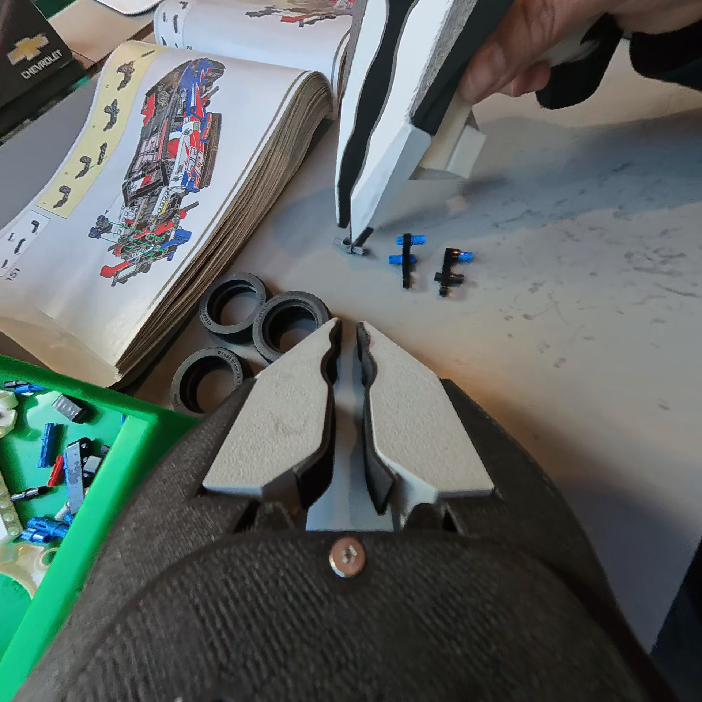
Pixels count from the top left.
Input: Is it the open instruction booklet located at [152, 171] or the black box located at [30, 57] that's farther from the camera?
A. the open instruction booklet
B. the black box
Output: B
Input: Is the spot at [168, 241] more distant from the camera than 30 cm?
A. Yes
B. No
Output: B
Input: distance from the spot at [65, 399] to the spot at [189, 449]?
A. 15.8 cm
B. 22.3 cm
Output: A
Input: I want to know how far the spot at [65, 399] is from the camera.
A. 33.3 cm
B. 65.2 cm
C. 17.0 cm
D. 8.7 cm
Output: C
Input: How far does the camera sit from the spot at [690, 410]?
A. 6.7 cm
B. 13.6 cm
Output: B
